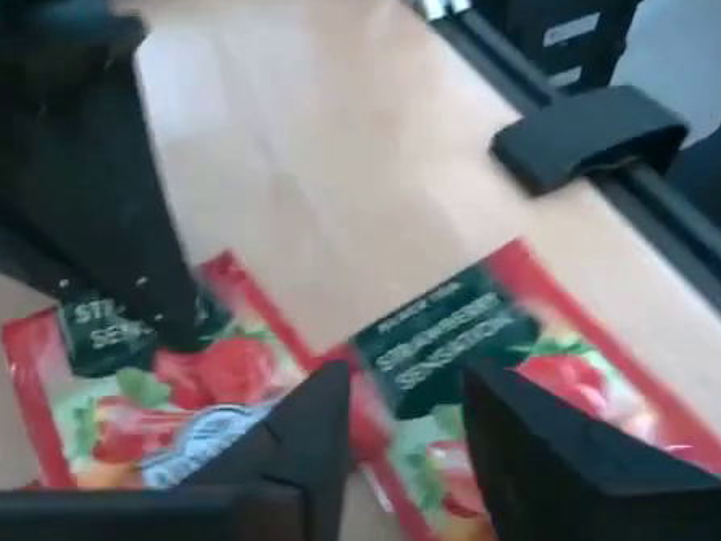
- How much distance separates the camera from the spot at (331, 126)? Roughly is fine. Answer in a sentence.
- That's 19 cm.
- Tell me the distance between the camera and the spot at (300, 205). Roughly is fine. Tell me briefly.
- Depth: 17 cm.
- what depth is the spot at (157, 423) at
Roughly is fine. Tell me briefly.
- 12 cm, roughly.
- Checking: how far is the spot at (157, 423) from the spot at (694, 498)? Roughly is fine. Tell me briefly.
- Just about 11 cm.
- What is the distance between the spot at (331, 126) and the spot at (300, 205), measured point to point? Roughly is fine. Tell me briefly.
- Somewhere around 4 cm.
